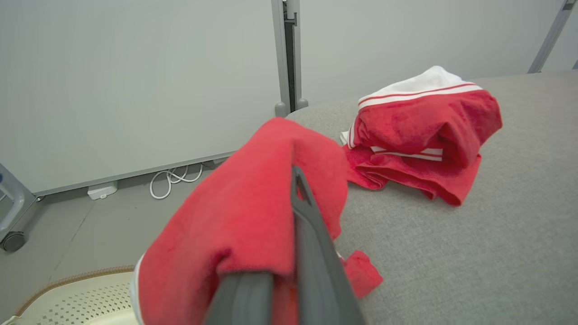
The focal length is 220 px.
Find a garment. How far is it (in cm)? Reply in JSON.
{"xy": [420, 140], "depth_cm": 21.6}
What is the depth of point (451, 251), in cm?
20.2
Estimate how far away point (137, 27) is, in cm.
54.5
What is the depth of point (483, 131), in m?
0.229
